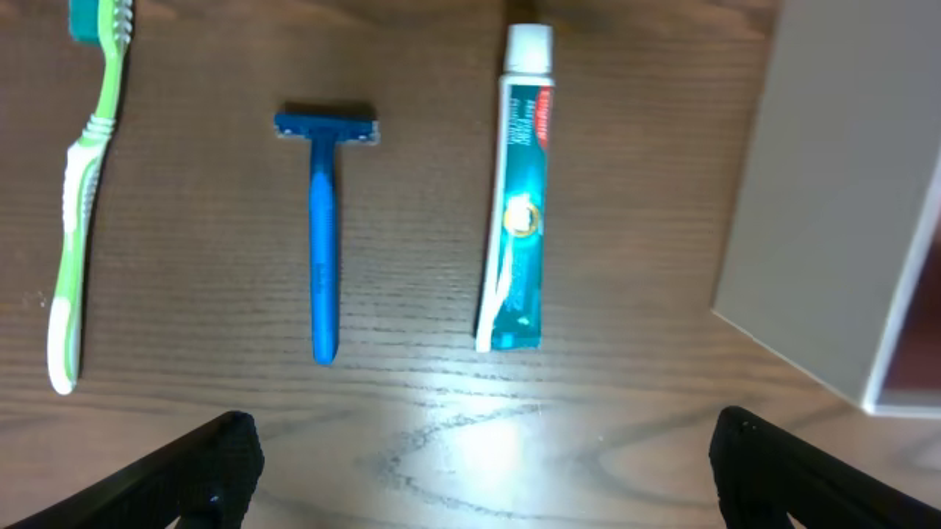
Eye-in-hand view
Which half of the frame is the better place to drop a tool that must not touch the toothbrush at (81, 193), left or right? right
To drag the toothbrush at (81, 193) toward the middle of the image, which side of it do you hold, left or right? right
